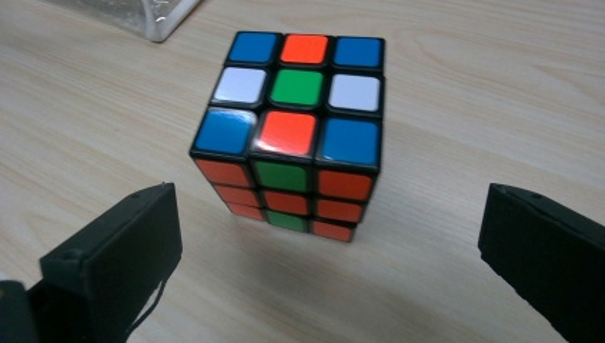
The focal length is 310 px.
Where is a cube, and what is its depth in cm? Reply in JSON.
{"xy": [293, 129], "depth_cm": 9.2}
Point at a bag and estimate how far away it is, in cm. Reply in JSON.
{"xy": [153, 15], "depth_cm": 21.7}
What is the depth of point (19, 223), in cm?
14.6
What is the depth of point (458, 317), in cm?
11.4
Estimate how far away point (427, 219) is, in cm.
13.4
